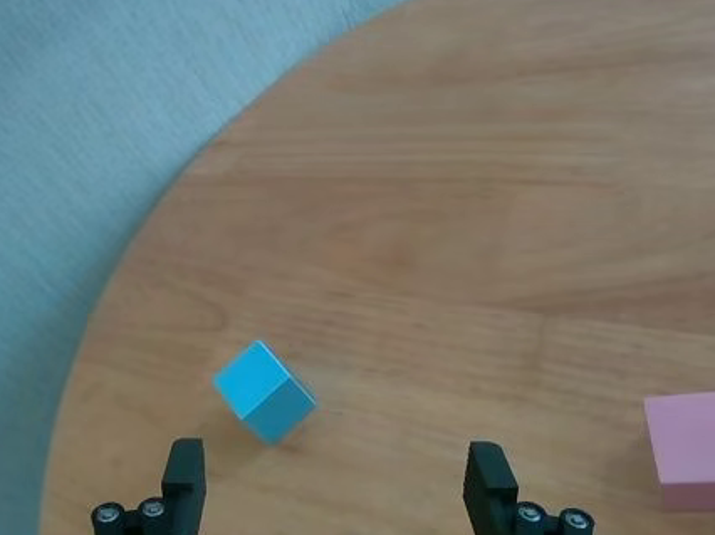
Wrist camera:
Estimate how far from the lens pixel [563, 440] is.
The camera is separated from pixel [563, 440] by 26.4 cm.
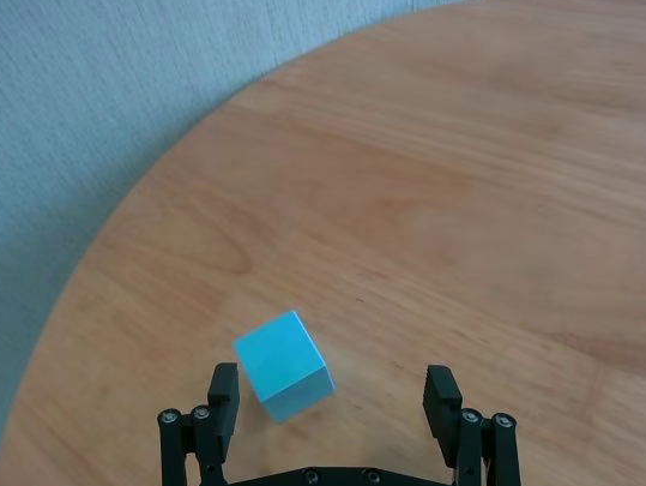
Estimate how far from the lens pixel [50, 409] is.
The camera is separated from pixel [50, 409] by 22.0 cm.
